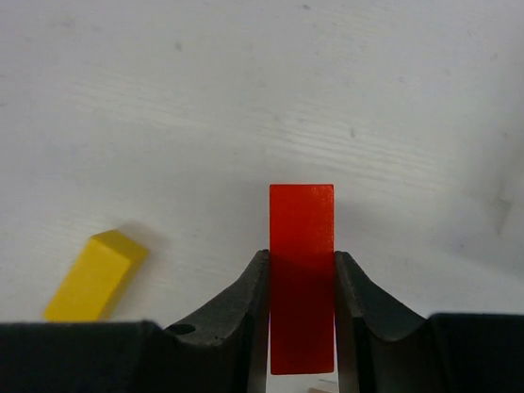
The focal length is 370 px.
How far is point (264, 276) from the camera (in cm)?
11.5
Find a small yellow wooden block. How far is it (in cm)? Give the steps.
Position in the image: (97, 280)
Endpoints: (72, 268), (119, 298)
Size in pixels = sqrt((119 - 72)**2 + (298 - 268)**2) = 56 px
True size ~ 2.7 cm
Distance from the camera = focal length * true size / size in pixels = 370 * 2.7 / 56 = 17.8 cm
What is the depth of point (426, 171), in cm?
21.2
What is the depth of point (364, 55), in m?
0.203
